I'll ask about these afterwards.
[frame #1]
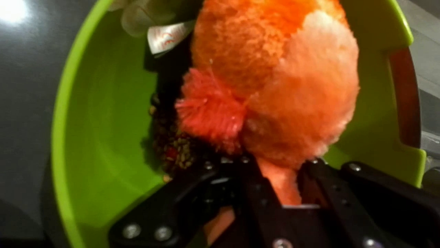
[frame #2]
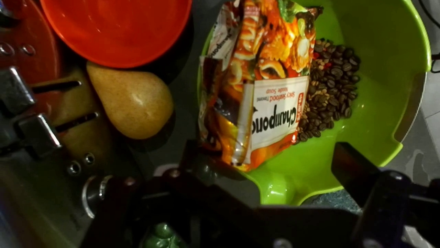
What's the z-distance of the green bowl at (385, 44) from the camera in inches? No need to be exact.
9 in.
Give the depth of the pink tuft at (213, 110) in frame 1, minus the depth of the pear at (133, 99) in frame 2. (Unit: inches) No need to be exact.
-5 in.
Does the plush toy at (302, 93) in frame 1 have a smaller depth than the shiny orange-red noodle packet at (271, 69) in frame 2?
Yes.
